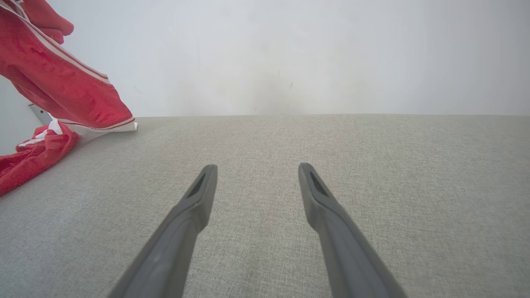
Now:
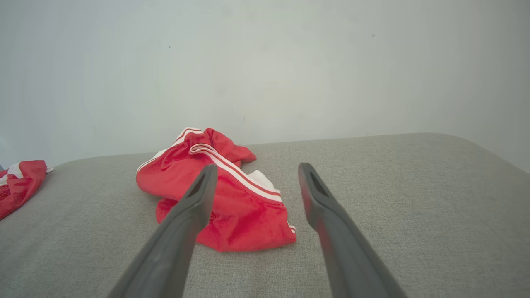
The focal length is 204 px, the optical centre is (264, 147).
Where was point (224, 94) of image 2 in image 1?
[271, 52]
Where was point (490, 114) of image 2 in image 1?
out of view
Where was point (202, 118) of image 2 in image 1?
[244, 81]
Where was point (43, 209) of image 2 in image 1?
[74, 169]
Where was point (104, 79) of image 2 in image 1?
[143, 34]
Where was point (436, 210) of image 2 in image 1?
out of view
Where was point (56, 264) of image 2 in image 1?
[75, 238]
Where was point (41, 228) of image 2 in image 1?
[68, 191]
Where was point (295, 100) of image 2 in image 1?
[359, 62]
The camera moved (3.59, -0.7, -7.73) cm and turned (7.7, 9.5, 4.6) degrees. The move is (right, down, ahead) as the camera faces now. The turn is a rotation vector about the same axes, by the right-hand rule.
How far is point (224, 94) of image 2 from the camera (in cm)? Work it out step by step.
Match in image 1: (271, 52)
Lens distortion: small
Without the rotation = (271, 52) rotated by (-7.7, -9.5, -4.6) degrees = (231, 84)
Parallax in y = 84 - 94 = -10 px
Pixels from centre = 84 - 147 = -63 px
Depth = (focal length * move down - pixels from centre * move ahead) / parallax = (204 * (-0.7) - (-63) * (-7.73)) / (-10) = (-142.8 - 486.99) / (-10) = -629.79 / (-10) = 63.0 cm
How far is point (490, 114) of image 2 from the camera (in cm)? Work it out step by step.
Match in image 1: out of view, so can't triangulate
Depth ~ 58.2 cm
